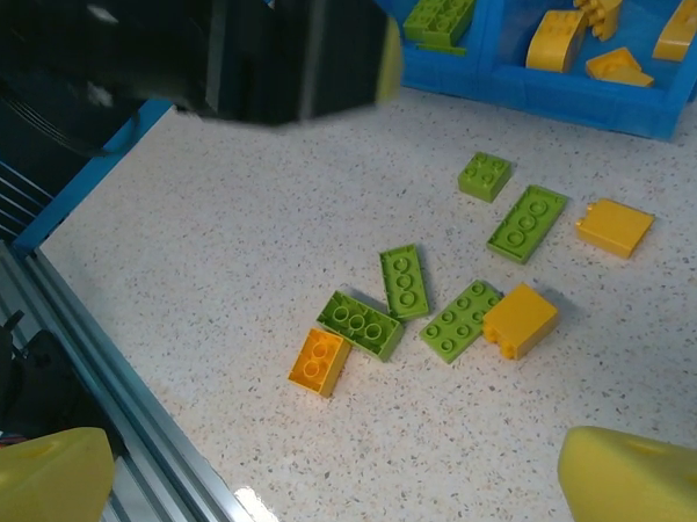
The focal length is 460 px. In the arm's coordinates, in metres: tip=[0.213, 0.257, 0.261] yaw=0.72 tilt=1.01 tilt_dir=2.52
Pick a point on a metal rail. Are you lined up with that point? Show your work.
Metal rail: at (106, 382)
Spot straight below the gripper: (463, 508)
Gap right in the image ≈ -0.335 m
Gap up in the image ≈ 0.122 m
Image right, in the arm's axes = (cos(yaw), sin(yaw)) = (cos(0.72), sin(0.72)) = (0.752, 0.659)
Image up, in the arm's axes = (-sin(yaw), cos(yaw)) = (-0.659, 0.752)
Move = gap right × image right + gap up × image up = -0.335 × (0.752, 0.659) + 0.122 × (-0.659, 0.752) = (-0.332, -0.129) m
New position = tip + move = (0.213, 0.257) + (-0.332, -0.129) = (-0.119, 0.128) m
Length of the move = √((-0.332)² + (-0.129)²) = 0.356 m
Lined up (within 0.02 m)? 0.356 ≥ 0.02, so no
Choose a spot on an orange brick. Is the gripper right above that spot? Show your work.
Orange brick: at (320, 361)
Spot straight below the gripper: (463, 508)
Gap right in the image ≈ -0.093 m
Gap up in the image ≈ 0.107 m
Image right, in the arm's axes = (cos(yaw), sin(yaw)) = (cos(0.72), sin(0.72)) = (0.752, 0.659)
Image up, in the arm's axes = (-sin(yaw), cos(yaw)) = (-0.659, 0.752)
Move = gap right × image right + gap up × image up = -0.093 × (0.752, 0.659) + 0.107 × (-0.659, 0.752) = (-0.140, 0.019) m
New position = tip + move = (0.213, 0.257) + (-0.140, 0.019) = (0.073, 0.276) m
Length of the move = √((-0.140)² + 0.019²) = 0.141 m
Lined up (within 0.02 m)? 0.141 ≥ 0.02, so no
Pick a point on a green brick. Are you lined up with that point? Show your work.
Green brick: at (361, 324)
Spot straight below the gripper: (463, 508)
Gap right in the image ≈ -0.061 m
Gap up in the image ≈ 0.137 m
Image right, in the arm's axes = (cos(yaw), sin(yaw)) = (cos(0.72), sin(0.72)) = (0.752, 0.659)
Image up, in the arm's axes = (-sin(yaw), cos(yaw)) = (-0.659, 0.752)
Move = gap right × image right + gap up × image up = -0.061 × (0.752, 0.659) + 0.137 × (-0.659, 0.752) = (-0.136, 0.063) m
New position = tip + move = (0.213, 0.257) + (-0.136, 0.063) = (0.077, 0.320) m
Length of the move = √((-0.136)² + 0.063²) = 0.150 m
Lined up (within 0.02 m)? 0.150 ≥ 0.02, so no
